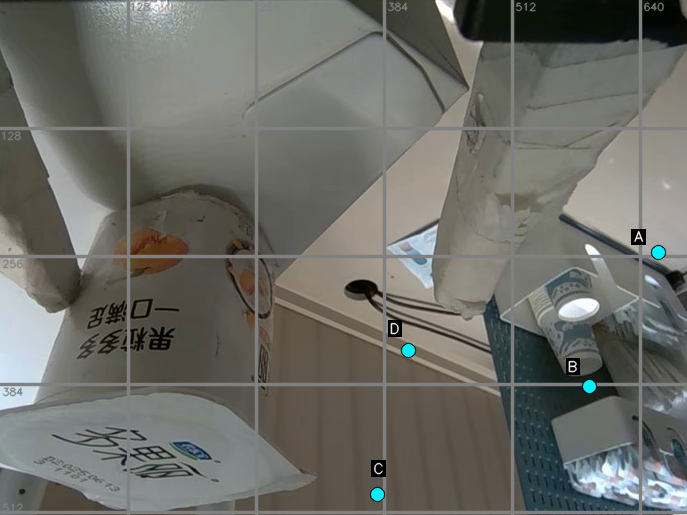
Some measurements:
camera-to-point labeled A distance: 878 millimeters
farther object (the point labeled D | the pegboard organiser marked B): the point labeled D
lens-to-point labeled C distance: 813 millimeters
